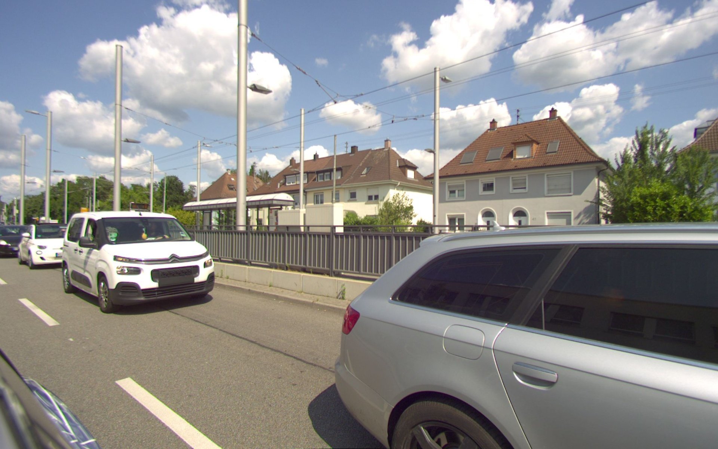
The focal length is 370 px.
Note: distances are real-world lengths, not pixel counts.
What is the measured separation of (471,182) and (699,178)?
49.7 ft

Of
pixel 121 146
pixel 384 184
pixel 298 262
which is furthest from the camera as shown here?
pixel 384 184

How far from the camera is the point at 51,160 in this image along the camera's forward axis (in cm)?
2575

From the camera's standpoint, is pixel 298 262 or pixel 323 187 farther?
pixel 323 187

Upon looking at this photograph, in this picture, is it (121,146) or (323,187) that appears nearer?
(121,146)

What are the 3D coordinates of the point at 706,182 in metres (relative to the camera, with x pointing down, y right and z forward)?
(-2.42, 21.28, 22.44)

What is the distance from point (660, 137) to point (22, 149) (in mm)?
48203

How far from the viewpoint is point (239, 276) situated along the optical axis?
29.4ft

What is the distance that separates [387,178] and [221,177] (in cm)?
3884

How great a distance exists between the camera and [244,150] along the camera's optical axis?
9.66 m

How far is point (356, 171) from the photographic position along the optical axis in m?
43.7

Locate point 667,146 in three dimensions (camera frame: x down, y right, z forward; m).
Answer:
(-4.36, 18.44, 21.89)

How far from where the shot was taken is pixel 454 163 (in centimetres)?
3489

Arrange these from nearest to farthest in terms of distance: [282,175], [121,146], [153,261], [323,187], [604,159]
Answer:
[153,261] < [121,146] < [604,159] < [323,187] < [282,175]

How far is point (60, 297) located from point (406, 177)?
1441 inches

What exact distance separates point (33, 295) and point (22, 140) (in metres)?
33.8

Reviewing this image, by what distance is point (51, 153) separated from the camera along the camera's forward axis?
84.2 ft

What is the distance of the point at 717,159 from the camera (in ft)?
64.6

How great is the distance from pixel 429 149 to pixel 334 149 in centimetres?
2150

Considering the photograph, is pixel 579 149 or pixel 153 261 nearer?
pixel 153 261

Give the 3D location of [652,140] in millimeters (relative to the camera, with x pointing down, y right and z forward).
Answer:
(-4917, 18401, 22958)

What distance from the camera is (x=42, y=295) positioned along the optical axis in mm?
7837

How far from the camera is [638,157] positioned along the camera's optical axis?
23686mm
